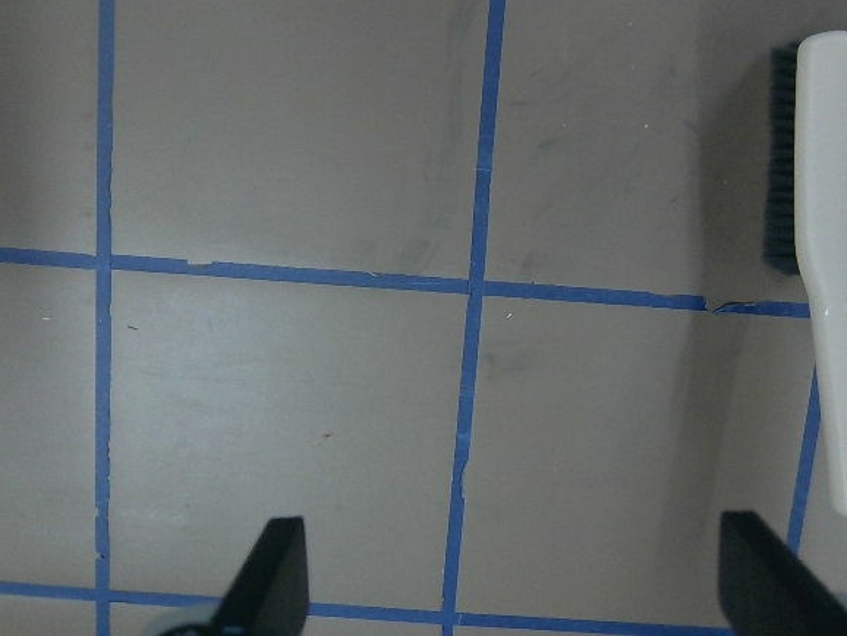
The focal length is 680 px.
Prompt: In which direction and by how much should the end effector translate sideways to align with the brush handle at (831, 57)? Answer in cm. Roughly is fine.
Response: It comes to 20 centimeters to the right.

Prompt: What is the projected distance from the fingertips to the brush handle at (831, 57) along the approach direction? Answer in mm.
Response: Something like 235 millimeters.

